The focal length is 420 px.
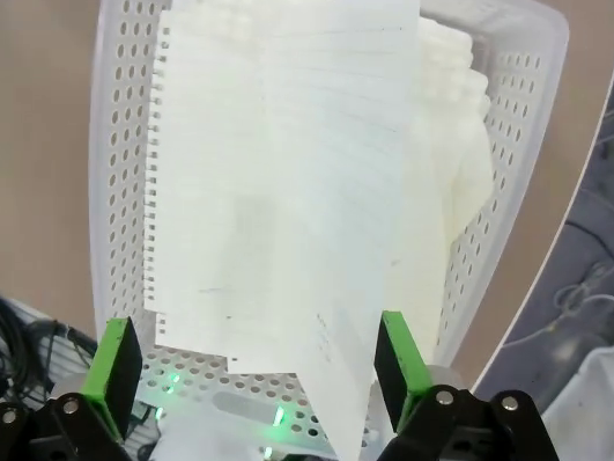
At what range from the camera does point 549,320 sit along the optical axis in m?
1.262

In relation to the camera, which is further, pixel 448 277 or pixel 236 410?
pixel 236 410

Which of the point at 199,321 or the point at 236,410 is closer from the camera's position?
the point at 236,410

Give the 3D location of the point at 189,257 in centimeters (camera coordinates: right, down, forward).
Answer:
(-7.8, 1.8, 27.2)

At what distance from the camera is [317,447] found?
0.264 meters

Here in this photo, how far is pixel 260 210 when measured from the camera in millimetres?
249

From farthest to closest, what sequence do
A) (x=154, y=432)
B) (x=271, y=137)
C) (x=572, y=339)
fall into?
(x=572, y=339) → (x=154, y=432) → (x=271, y=137)

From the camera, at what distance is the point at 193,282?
0.281m

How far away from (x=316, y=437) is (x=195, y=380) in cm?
9.7

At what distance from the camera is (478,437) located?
0.093 metres

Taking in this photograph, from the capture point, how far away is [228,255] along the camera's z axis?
0.879 ft

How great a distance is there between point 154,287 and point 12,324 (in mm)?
493

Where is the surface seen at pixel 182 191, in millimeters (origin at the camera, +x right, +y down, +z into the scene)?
(-77, -24, 250)

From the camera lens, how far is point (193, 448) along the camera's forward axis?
0.448 m

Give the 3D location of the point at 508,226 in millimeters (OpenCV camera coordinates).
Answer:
(94, -2, 181)

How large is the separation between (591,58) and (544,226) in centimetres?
11.6

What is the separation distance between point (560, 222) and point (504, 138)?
0.352ft

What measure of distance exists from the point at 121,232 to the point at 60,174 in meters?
0.104

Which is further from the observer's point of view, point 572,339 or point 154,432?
point 572,339

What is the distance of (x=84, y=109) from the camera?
0.867ft

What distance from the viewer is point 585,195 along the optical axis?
1074mm

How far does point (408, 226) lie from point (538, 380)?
150.9 centimetres

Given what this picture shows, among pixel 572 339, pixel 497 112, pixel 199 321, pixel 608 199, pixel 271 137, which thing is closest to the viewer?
pixel 497 112
